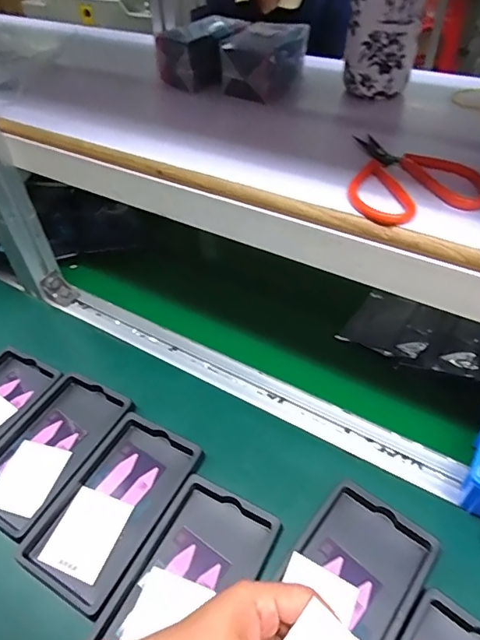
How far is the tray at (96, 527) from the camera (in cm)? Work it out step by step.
Edge pixels: (163, 428), (55, 593)
Real size ≈ 17.8 cm
Size in the image = √((163 − 55)² + (593 − 428)²) = 197 px
Focal length ≈ 470 px
Depth = focal length × real size / size in the image = 470 × 17.8 / 197 = 42.5 cm
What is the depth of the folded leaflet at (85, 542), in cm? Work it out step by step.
Edge pixels: (106, 494), (64, 573)
Real size ≈ 7.8 cm
Size in the image = √((106 − 64)² + (573 − 494)²) = 89 px
Depth = focal length × real size / size in the image = 470 × 7.8 / 89 = 41.2 cm
